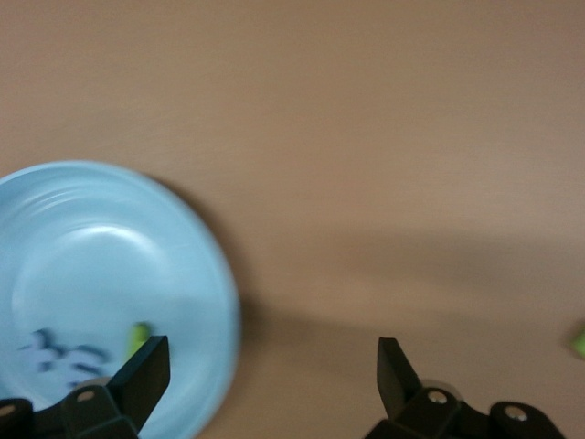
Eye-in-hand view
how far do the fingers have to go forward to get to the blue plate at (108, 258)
Approximately 7.6 cm
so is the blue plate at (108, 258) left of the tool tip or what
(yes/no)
Yes
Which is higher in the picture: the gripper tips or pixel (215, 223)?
Pixel (215, 223)
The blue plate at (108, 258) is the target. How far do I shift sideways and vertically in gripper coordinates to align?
Left 11.6 cm, up 3.2 cm
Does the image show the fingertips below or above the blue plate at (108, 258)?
Below
